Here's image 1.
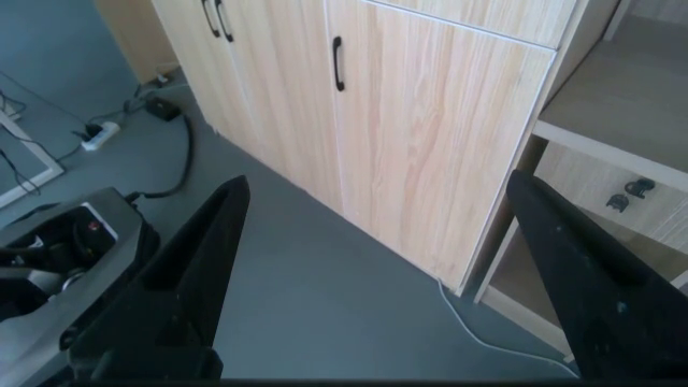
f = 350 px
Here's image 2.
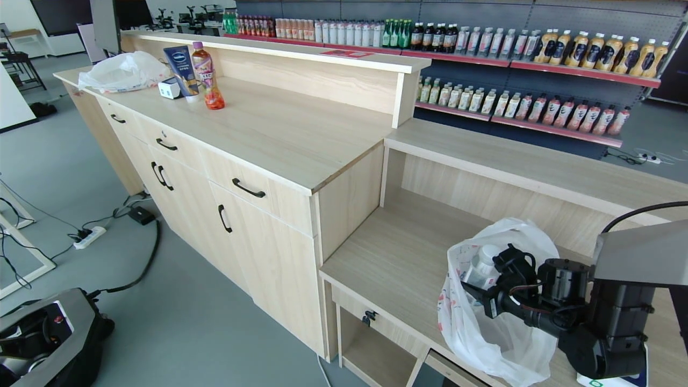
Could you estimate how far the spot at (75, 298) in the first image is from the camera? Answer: 856mm
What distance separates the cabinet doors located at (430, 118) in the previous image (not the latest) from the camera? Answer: 673mm
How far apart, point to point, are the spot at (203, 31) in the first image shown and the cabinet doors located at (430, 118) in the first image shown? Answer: 710mm
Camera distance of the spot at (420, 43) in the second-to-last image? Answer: 590mm
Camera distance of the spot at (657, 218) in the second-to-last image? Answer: 537mm
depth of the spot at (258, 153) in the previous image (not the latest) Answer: 1237mm
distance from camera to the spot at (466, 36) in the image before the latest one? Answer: 537mm
